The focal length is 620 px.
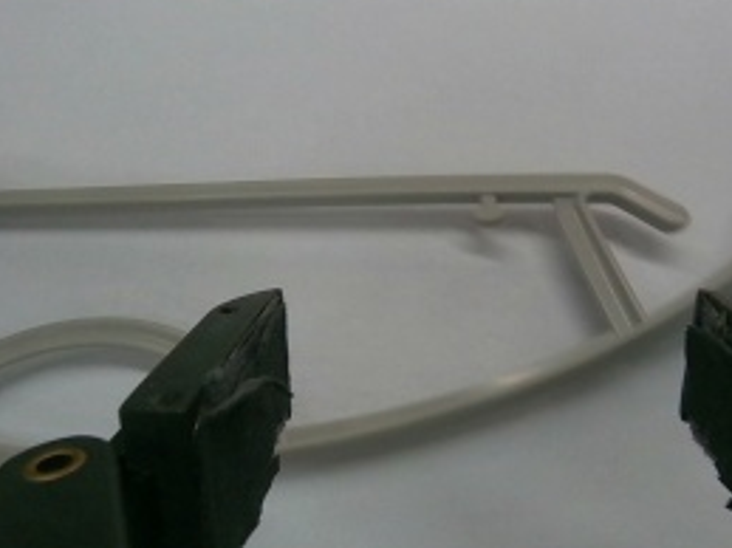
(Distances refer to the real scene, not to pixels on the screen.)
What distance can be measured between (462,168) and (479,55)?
63mm

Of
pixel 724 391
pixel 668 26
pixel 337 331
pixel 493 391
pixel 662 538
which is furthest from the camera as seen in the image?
pixel 668 26

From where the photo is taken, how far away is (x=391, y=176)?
0.224 meters

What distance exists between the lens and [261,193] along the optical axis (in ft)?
0.745

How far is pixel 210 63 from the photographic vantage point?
27.6cm

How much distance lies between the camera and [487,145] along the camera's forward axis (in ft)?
0.740

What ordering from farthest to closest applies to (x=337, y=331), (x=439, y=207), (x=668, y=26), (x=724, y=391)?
(x=668, y=26)
(x=439, y=207)
(x=337, y=331)
(x=724, y=391)

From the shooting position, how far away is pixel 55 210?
0.791 feet

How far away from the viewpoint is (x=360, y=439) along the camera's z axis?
0.558 ft

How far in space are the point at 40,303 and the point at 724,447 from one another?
0.209 metres

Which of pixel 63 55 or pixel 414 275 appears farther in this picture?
pixel 63 55

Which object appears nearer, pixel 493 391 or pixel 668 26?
pixel 493 391

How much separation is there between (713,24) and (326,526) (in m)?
0.246

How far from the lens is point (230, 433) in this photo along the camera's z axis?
76mm

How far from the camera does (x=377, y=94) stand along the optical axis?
0.819 feet

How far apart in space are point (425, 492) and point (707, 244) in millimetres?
120

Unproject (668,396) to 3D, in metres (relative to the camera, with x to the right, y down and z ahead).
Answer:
(0.085, 0.035, 0.164)

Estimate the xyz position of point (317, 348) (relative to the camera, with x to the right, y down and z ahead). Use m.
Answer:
(-0.014, 0.023, 0.191)

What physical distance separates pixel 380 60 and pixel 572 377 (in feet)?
0.518

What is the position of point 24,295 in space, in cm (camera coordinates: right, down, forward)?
(-11.5, 0.7, 22.1)

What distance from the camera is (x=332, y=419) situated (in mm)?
177

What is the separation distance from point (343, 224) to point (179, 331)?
6.4 cm

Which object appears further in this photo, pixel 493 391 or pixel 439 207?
pixel 439 207
